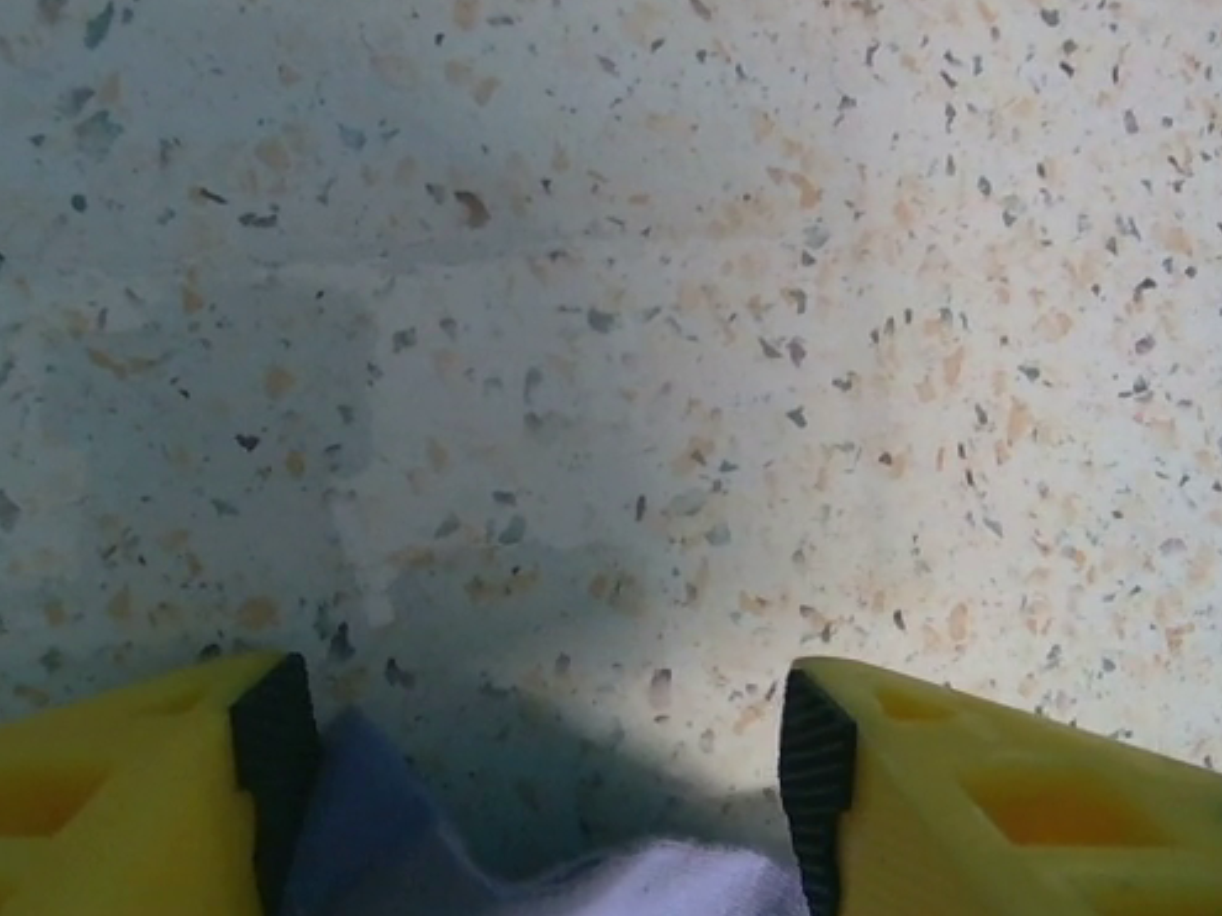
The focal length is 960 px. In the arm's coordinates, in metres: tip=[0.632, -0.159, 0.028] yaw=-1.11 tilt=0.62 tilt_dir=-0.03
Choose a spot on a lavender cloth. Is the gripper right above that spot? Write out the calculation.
Lavender cloth: pixel (383, 870)
Going straight down, the gripper lands at: (511, 682)
Error right in the picture ≈ -0.014 m
Error up in the picture ≈ -0.017 m
Picture right, in the arm's axes = (cos(yaw), sin(yaw)) = (cos(-1.11), sin(-1.11)) = (0.445, -0.896)
Picture up, in the arm's axes = (-sin(yaw), cos(yaw)) = (0.896, 0.445)
Move = error right × picture right + error up × picture up = -0.014 × (0.445, -0.896) + (-0.017) × (0.896, 0.445) = (-0.021, 0.005) m
New position = tip + move = (0.632, -0.159) + (-0.021, 0.005) = (0.611, -0.154) m
Distance to move = √((-0.021)² + 0.005²) = 0.022 m
Lined up (within 0.02 m)? 0.022 ≥ 0.02, so no
